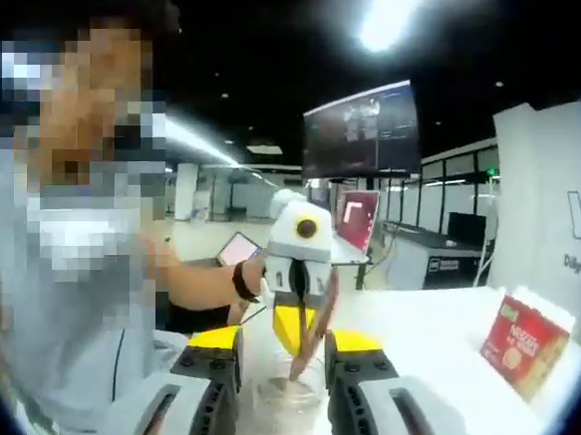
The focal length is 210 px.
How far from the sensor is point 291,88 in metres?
2.42

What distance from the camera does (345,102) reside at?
0.77 metres

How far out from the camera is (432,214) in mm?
3928

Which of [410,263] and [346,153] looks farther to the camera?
[410,263]

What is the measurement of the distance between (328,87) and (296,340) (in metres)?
2.84

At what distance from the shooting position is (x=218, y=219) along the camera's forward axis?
15.416 feet

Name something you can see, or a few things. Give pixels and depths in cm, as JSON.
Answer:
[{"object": "cup", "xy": [286, 395], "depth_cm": 25.7}]

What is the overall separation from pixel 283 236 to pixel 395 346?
41.8cm

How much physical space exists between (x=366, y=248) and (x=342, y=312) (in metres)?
0.24

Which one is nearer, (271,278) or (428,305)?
(271,278)

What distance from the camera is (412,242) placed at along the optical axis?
2.19m

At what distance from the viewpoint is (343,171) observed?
82.2 centimetres

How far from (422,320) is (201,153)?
500.5cm

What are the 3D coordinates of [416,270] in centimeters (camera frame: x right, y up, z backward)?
(141.9, -57.0, -202.4)

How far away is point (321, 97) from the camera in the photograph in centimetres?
257.2

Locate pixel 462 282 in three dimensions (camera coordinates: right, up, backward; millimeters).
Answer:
(2039, -713, -1779)

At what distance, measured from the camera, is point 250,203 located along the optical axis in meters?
4.75

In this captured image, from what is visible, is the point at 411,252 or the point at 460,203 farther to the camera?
the point at 460,203
